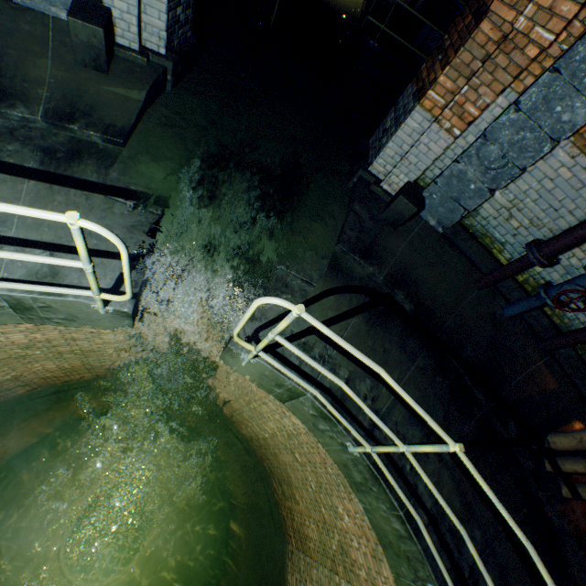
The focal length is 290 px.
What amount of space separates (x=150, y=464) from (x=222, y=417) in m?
5.99

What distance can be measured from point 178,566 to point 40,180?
12845 mm

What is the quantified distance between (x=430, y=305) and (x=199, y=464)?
1120 cm

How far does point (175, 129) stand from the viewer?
401 centimetres

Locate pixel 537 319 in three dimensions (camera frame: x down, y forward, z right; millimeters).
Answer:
(385, 4328, 3618)

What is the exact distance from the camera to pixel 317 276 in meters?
3.79

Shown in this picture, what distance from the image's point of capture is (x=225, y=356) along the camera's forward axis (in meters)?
3.25

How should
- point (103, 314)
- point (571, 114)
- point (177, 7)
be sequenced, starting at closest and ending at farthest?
point (103, 314) < point (571, 114) < point (177, 7)

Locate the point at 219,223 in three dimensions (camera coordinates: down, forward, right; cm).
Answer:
(-89, 378, -95)

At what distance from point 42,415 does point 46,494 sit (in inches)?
155

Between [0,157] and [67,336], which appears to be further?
[67,336]

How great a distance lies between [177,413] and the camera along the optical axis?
33.9 feet

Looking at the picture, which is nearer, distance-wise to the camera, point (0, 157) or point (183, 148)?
point (0, 157)

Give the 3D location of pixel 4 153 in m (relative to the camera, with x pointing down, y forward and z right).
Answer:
(-1.37, 2.87, -2.83)

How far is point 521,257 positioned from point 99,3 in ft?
19.6

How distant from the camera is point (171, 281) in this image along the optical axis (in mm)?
3393

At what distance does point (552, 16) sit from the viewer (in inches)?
108

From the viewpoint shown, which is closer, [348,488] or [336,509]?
[348,488]

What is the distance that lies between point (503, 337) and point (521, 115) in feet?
9.54

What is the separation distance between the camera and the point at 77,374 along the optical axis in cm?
599

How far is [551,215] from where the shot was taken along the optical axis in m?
3.78

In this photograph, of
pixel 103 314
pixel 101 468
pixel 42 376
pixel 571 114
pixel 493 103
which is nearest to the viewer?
pixel 103 314

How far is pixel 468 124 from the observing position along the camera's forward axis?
3613 millimetres
